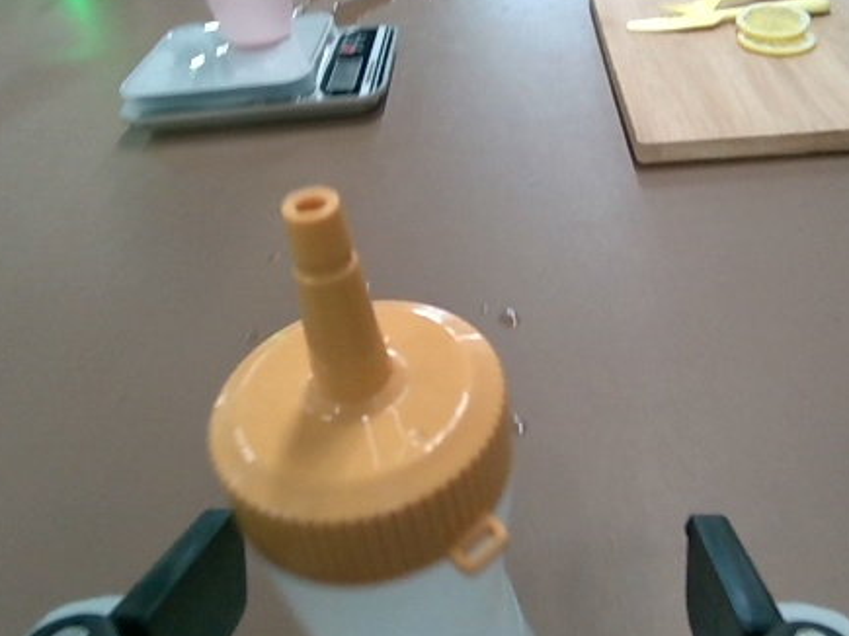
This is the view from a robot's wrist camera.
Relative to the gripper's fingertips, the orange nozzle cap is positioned 1.5 centimetres to the left, 3.4 centimetres up and 3.6 centimetres back.
